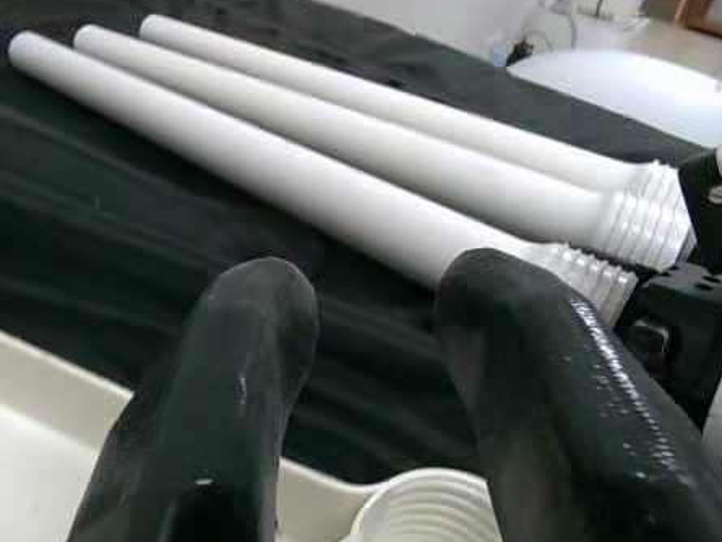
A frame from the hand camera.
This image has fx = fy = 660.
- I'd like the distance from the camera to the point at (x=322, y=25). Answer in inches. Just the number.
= 23.7
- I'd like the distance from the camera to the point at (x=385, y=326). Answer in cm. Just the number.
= 27.5
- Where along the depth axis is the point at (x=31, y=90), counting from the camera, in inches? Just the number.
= 15.2
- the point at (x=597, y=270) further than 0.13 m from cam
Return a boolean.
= true
